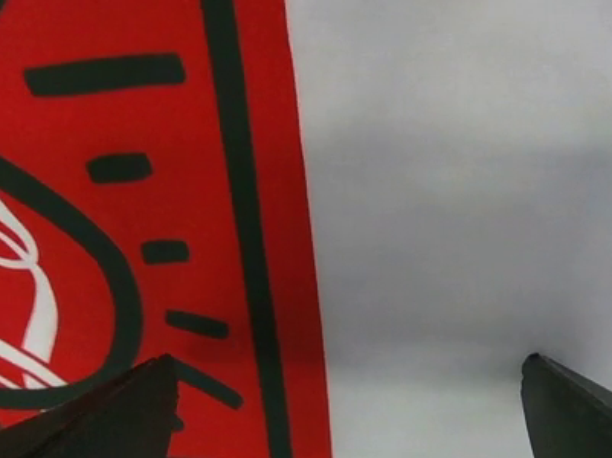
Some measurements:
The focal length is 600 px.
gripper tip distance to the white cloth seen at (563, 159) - 0.07 m
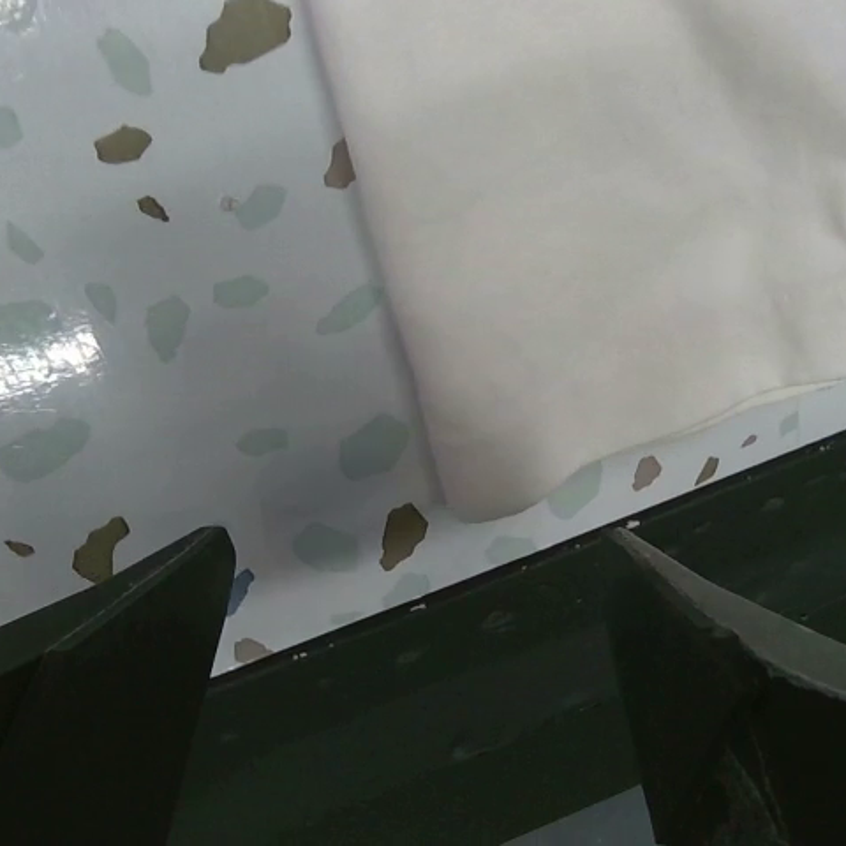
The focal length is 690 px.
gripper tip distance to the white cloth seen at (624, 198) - 0.09 m
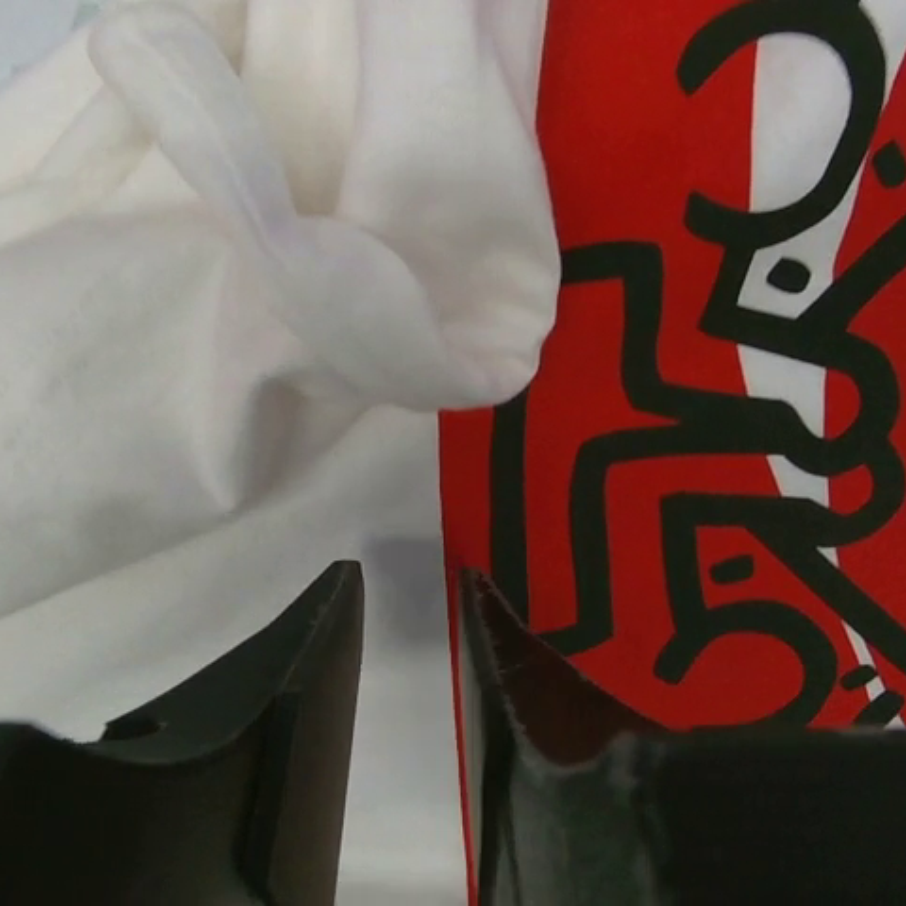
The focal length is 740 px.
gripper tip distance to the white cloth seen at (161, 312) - 0.07 m
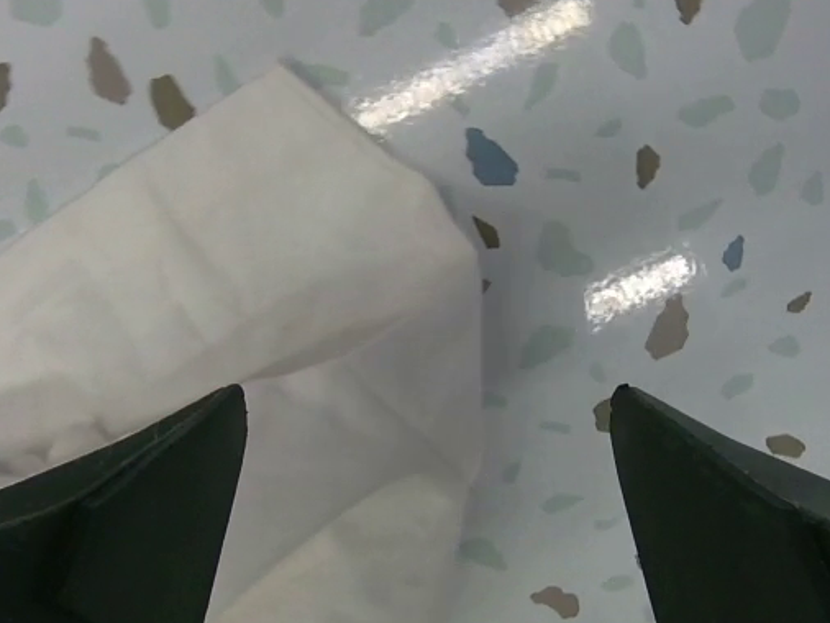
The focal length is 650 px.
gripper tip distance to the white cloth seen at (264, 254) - 0.10 m
